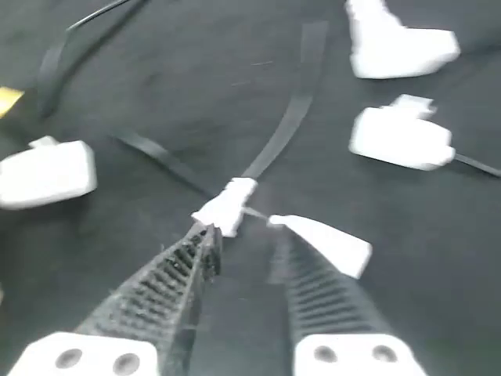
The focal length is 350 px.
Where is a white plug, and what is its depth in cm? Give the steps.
Pixel: (51, 172)
Endpoints: (40, 140), (50, 202)
Apparent size = √((50 - 40)² + (202 - 140)²) = 63 px
Real size ≈ 4.3 cm
Depth = focal length · real size / apparent size = 350 · 4.3 / 63 = 23.9 cm
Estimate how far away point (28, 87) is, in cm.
24.4
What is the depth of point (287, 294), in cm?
9.5
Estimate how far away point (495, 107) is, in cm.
25.4
